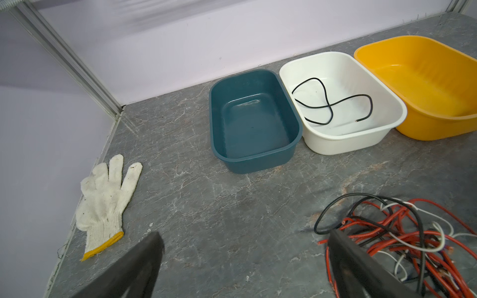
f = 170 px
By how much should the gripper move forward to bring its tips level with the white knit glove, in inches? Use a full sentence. Only counting the approach direction, the white knit glove is forward of the fingertip plane by 7.6 inches.
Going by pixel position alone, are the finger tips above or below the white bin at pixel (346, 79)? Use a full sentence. In the photo, the finger tips are below the white bin at pixel (346, 79).
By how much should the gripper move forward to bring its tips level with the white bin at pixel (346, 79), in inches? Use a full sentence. Only counting the approach direction, the white bin is forward of the fingertip plane by 13.9 inches.
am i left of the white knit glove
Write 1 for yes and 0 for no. 0
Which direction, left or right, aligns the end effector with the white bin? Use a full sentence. Horizontally, the white bin is offset from the gripper to the right.
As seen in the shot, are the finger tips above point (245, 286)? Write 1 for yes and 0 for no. 1.
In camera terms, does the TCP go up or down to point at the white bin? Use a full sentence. Going by the hand-eye camera, the hand must shift toward the white bin up.
